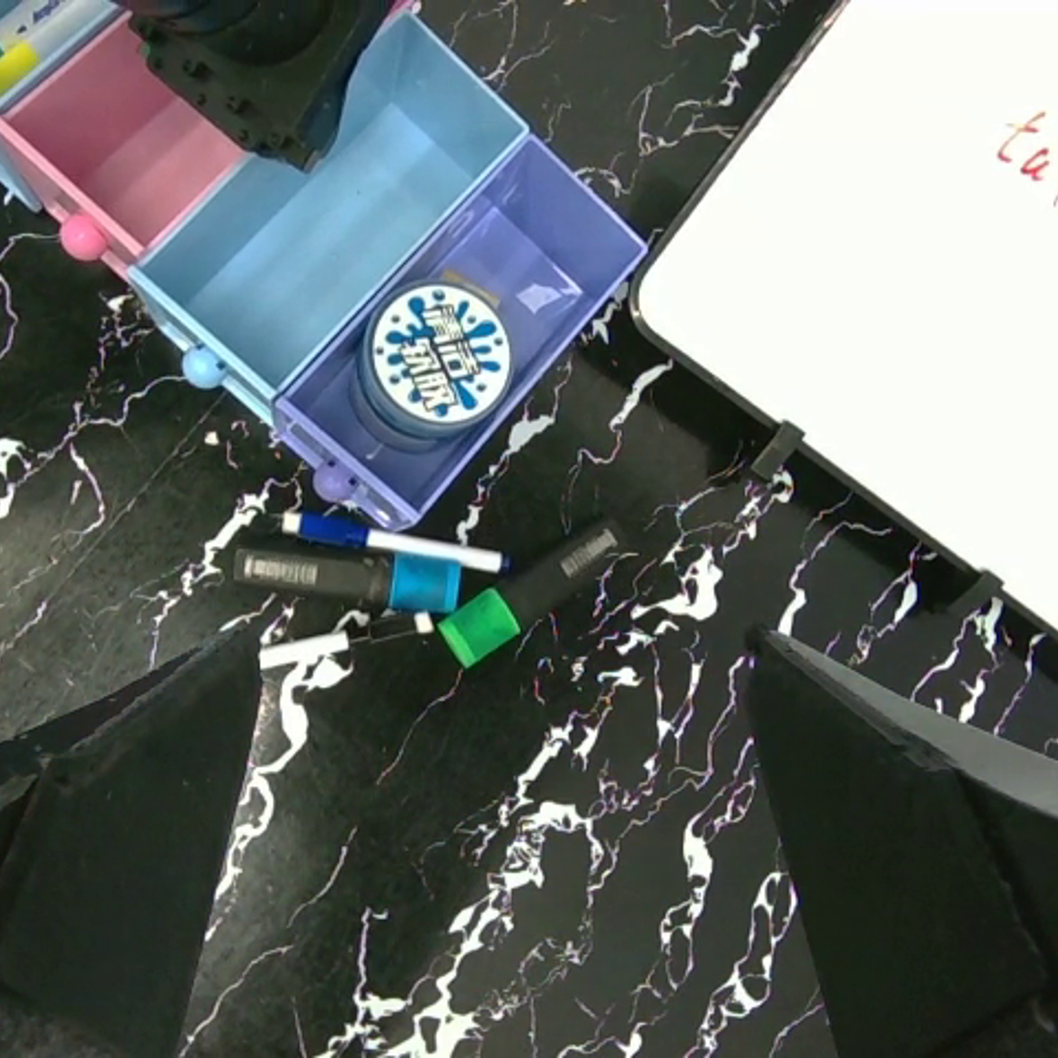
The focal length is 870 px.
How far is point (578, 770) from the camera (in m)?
0.442
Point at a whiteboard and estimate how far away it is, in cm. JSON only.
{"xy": [887, 270], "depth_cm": 40.8}
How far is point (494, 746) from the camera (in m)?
0.433
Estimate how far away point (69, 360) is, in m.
0.397
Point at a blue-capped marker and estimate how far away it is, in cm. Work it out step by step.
Pixel: (406, 583)
Edge pixels: (234, 570), (458, 587)
Size in the image = sqrt((458 - 234)**2 + (587 - 570)**2) = 225 px
True size ~ 10.5 cm
Depth = focal length * true size / size in the image = 870 * 10.5 / 225 = 40.6 cm
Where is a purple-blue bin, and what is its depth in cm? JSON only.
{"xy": [538, 243], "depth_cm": 44.3}
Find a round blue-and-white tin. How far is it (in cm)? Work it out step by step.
Pixel: (437, 353)
Edge pixels: (435, 281), (435, 439)
Size in the image = 439 - 281 = 158 px
True size ~ 6.6 cm
Depth = focal length * true size / size in the image = 870 * 6.6 / 158 = 36.3 cm
